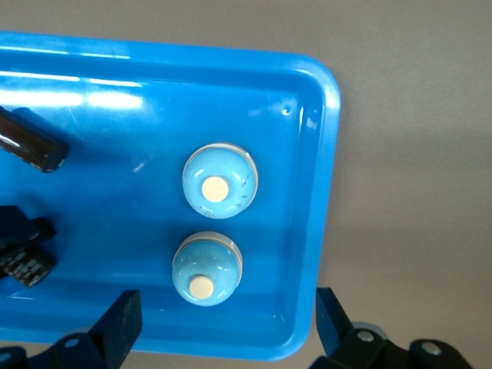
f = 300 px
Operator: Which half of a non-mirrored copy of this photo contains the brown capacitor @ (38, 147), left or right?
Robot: left
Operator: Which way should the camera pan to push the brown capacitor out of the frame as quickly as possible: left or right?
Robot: right
